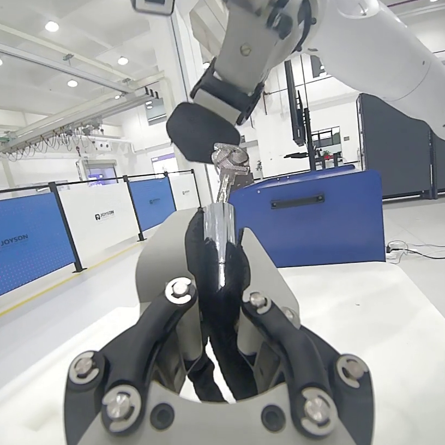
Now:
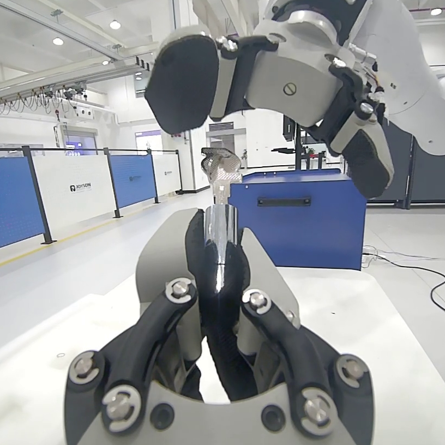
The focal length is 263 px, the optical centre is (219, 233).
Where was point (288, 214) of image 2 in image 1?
[303, 213]
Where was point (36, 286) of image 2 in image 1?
[70, 312]
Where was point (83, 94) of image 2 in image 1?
[99, 128]
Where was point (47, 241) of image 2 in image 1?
[78, 269]
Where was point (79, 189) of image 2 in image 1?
[104, 217]
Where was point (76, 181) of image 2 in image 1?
[100, 210]
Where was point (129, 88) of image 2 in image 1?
[142, 117]
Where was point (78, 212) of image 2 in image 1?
[105, 239]
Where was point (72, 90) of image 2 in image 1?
[90, 126]
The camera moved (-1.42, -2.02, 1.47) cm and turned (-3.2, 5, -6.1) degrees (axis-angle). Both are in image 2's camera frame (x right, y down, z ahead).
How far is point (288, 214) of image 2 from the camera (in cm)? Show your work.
Same point in image 1: (303, 213)
Lens distortion: small
Without the rotation = (303, 213) rotated by (3.2, -5, 6.1) degrees = (281, 207)
Parallax in x = 281 - 288 = -7 px, too small to triangulate
Depth by eye ≈ 70.0 cm
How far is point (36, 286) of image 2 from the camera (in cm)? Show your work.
Same point in image 1: (70, 312)
Lens distortion: too large to triangulate
Depth by eye ≈ 206.4 cm
